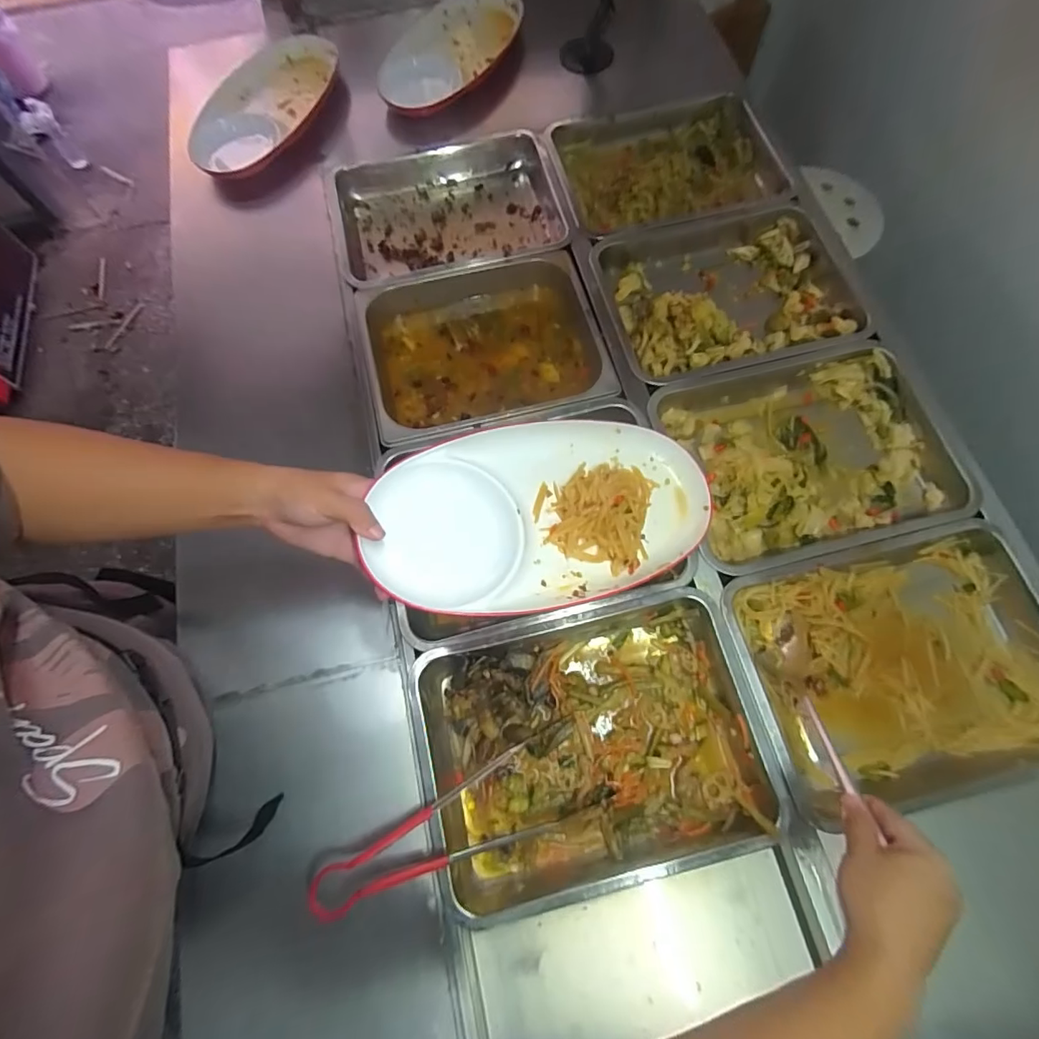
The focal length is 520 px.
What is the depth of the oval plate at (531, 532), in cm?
49.0
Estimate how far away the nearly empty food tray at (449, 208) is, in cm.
82.2
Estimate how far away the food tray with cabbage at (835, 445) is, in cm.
66.5
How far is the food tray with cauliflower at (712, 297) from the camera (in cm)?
75.0
